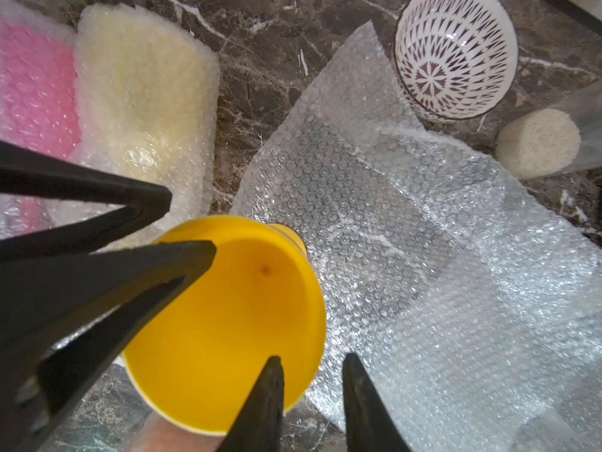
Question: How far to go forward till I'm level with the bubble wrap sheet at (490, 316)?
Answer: ~14.8 centimetres.

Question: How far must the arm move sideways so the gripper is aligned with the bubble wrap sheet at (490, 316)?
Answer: Right 19.6 centimetres.

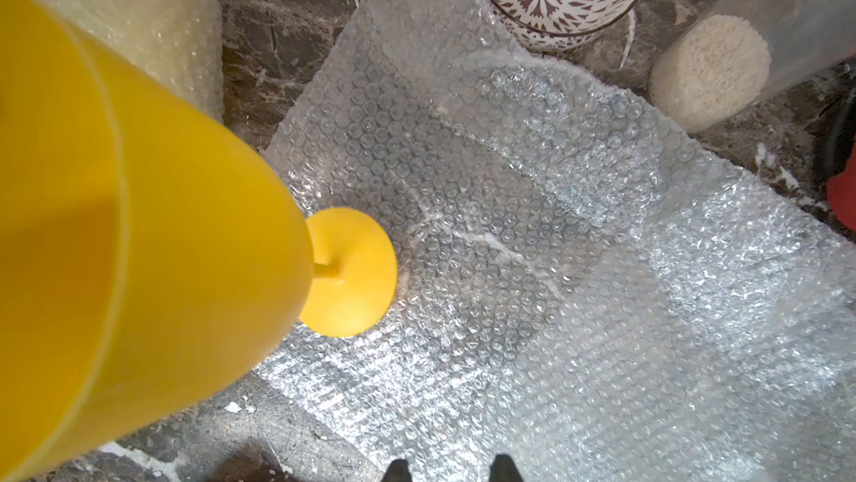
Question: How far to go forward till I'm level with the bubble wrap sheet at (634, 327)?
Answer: ~15.7 centimetres.

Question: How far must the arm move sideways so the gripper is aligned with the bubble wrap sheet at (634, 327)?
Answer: Right 13.4 centimetres.

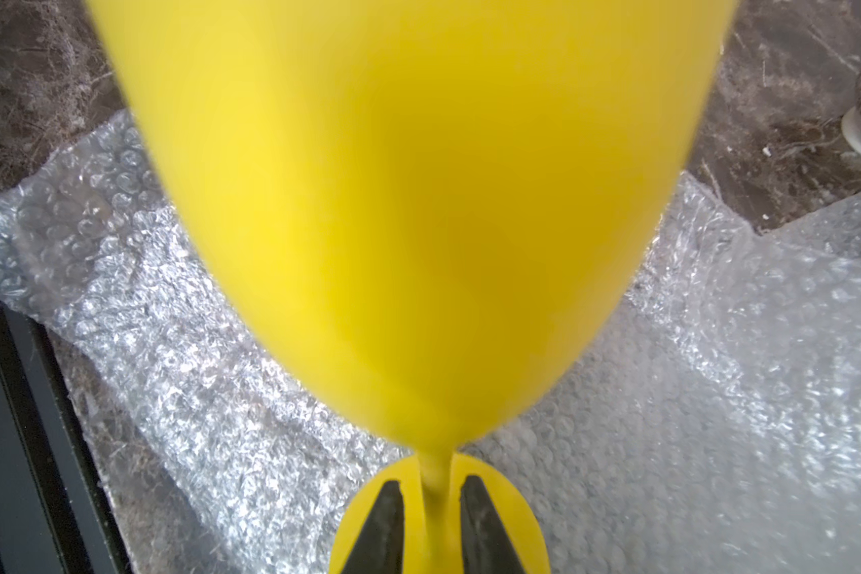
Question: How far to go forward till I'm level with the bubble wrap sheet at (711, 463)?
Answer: ~6.1 centimetres.

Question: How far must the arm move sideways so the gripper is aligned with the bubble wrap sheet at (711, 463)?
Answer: Right 14.4 centimetres.

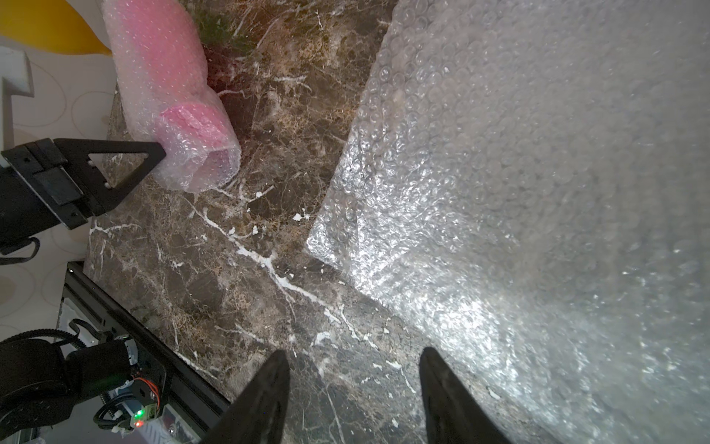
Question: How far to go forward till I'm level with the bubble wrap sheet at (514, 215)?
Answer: ~8.5 centimetres.

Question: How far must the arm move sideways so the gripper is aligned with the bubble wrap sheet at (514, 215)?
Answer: Right 10.4 centimetres.

